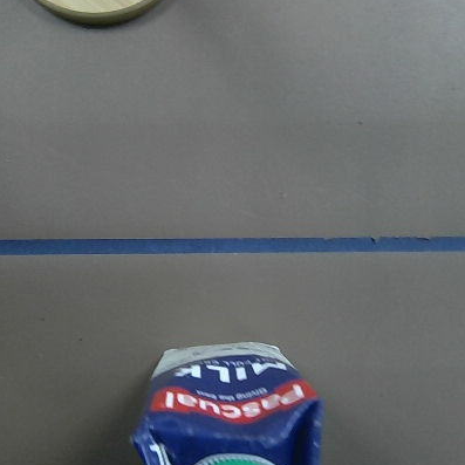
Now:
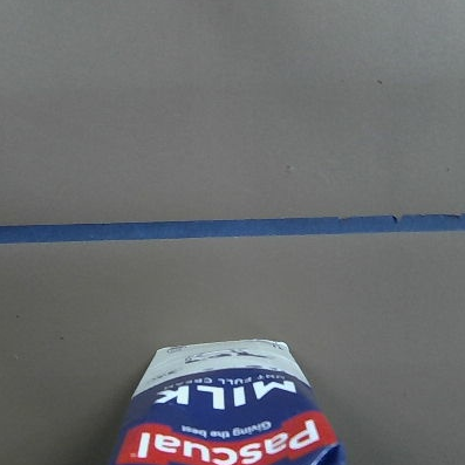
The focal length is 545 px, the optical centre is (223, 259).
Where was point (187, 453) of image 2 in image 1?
[203, 407]
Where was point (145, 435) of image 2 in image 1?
[170, 393]
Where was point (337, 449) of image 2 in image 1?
[317, 402]
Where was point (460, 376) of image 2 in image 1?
[431, 379]
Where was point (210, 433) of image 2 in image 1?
[219, 397]
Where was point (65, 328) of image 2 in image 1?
[83, 330]
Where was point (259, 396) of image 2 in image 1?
[257, 372]
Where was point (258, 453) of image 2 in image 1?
[257, 409]
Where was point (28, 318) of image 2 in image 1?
[52, 320]
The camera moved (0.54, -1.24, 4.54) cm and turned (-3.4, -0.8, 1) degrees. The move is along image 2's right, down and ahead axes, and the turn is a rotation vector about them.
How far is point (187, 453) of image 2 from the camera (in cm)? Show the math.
Match in image 1: (203, 407)
Lens distortion: small
Corrected for the turn = (203, 407) rotated by (3.4, 0.8, -1) degrees = (213, 373)
Shift in y = 373 - 453 = -80 px
Pixels from centre = 373 - 259 = 114 px
Depth = (focal length * move down - pixels from centre * move ahead) / shift = (545 * (-1.24) - 114 * 4.54) / (-80) = (-675.8 - 517.56) / (-80) = -1193.36 / (-80) = 14.9 cm
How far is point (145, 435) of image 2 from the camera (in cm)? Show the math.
Match in image 1: (170, 393)
Lens distortion: small
Corrected for the turn = (170, 393) rotated by (3.4, 0.8, -1) degrees = (180, 360)
Shift in y = 360 - 435 = -75 px
Pixels from centre = 360 - 259 = 101 px
Depth = (focal length * move down - pixels from centre * move ahead) / shift = (545 * (-1.24) - 101 * 4.54) / (-75) = (-675.8 - 458.54) / (-75) = -1134.34 / (-75) = 15.1 cm
